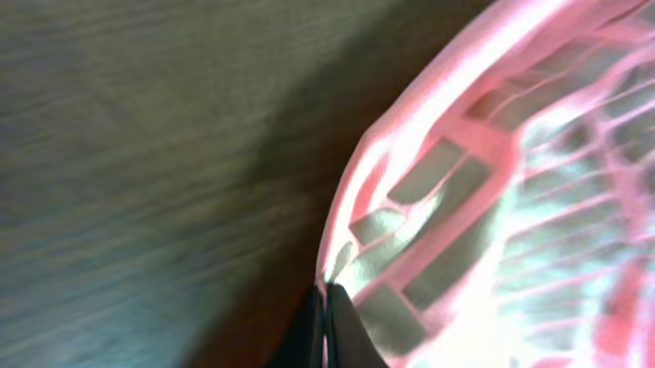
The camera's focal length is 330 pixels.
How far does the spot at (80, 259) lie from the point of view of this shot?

roughly 3.9 inches

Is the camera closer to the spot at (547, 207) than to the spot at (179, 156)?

nope

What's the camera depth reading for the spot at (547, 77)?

roughly 5.2 inches

